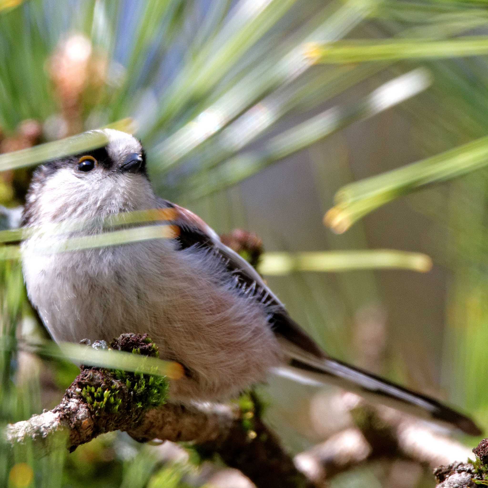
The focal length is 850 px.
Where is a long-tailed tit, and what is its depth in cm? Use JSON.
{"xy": [175, 290], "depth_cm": 19.4}
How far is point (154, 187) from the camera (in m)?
0.208
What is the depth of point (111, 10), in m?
0.194
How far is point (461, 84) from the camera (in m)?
0.197
